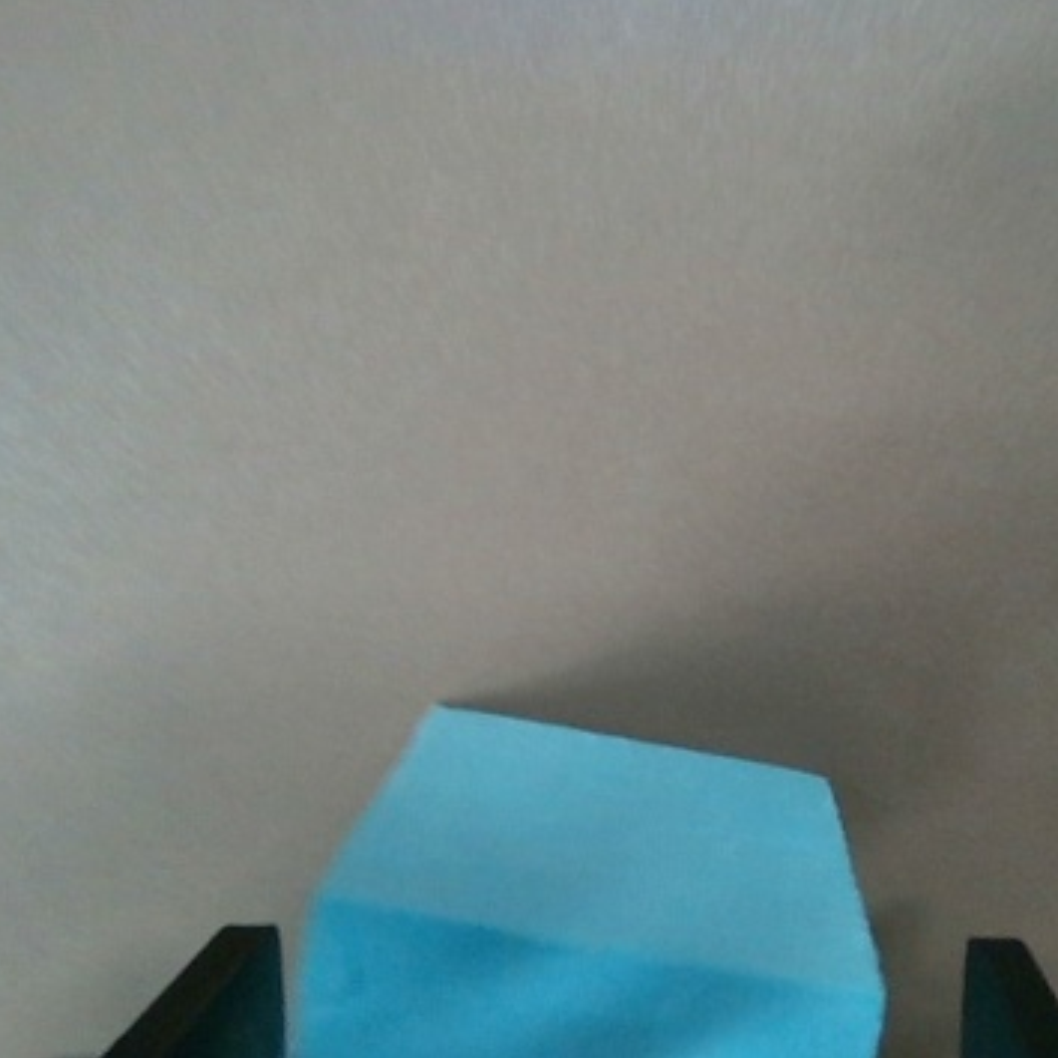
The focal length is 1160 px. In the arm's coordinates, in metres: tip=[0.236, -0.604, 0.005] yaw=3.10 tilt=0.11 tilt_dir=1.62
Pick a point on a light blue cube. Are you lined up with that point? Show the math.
Light blue cube: pixel (581, 1008)
Going straight down, the gripper lands at: (624, 994)
Error right in the picture ≈ -0.001 m
Error up in the picture ≈ 0.024 m
Picture right, in the arm's axes = (cos(yaw), sin(yaw)) = (cos(3.10), sin(3.10)) = (-0.999, 0.042)
Picture up, in the arm's axes = (-sin(yaw), cos(yaw)) = (-0.042, -0.999)
Move = error right × picture right + error up × picture up = -0.001 × (-0.999, 0.042) + 0.024 × (-0.042, -0.999) = (0.000, -0.024) m
Goal = tip + move = (0.236, -0.604) + (0.000, -0.024) = (0.236, -0.628) m
Length of the move = √(0.000² + (-0.024)²) = 0.024 m
Lined up (within 0.02 m)? 0.024 ≥ 0.02, so no
